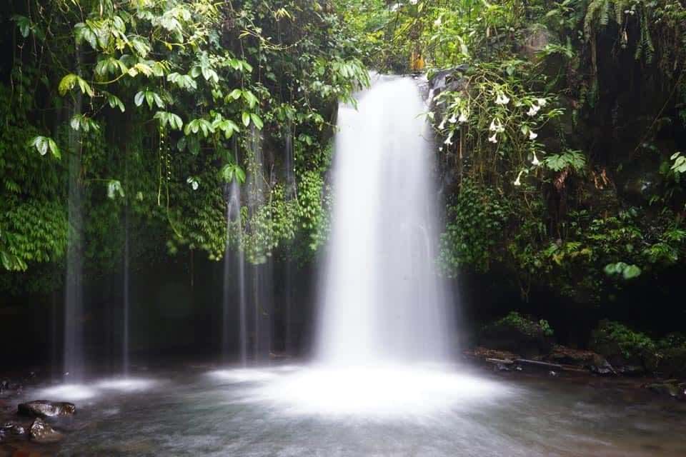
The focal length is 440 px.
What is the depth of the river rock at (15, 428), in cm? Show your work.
Edge pixels: (0, 426), (27, 429)
Real span ≈ 22.9 cm
Span in pixels = √((27 − 0)² + (429 − 426)²) = 27 px
Distance = focal length × real span / span in pixels = 440 × 22.9 / 27 = 373.2 cm
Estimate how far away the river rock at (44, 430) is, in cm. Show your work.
Edge pixels: (28, 433), (61, 434)
Real span ≈ 27.7 cm
Span in pixels = √((61 − 28)² + (434 − 433)²) = 33 px
Distance = focal length × real span / span in pixels = 440 × 27.7 / 33 = 369.3 cm
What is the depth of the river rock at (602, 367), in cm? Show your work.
Edge pixels: (589, 369), (615, 369)
Real span ≈ 34.4 cm
Span in pixels = 615 − 589 = 26 px
Distance = focal length × real span / span in pixels = 440 × 34.4 / 26 = 582.2 cm
